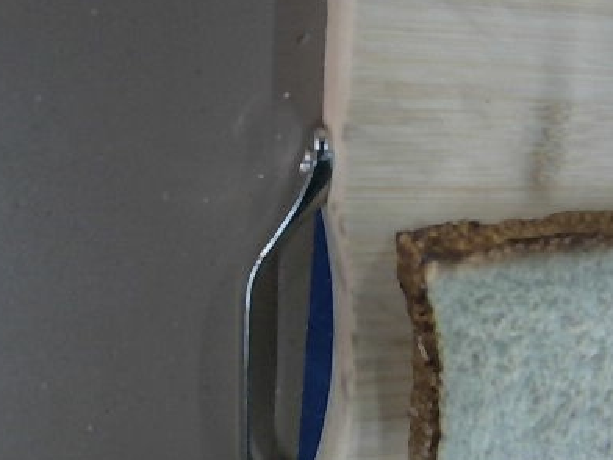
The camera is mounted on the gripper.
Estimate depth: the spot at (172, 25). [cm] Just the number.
15.2
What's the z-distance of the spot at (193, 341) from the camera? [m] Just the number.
0.174
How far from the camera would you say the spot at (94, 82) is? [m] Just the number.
0.153
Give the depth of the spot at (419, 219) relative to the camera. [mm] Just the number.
161
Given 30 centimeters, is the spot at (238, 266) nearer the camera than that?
yes
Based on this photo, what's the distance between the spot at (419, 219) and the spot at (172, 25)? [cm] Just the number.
6.6
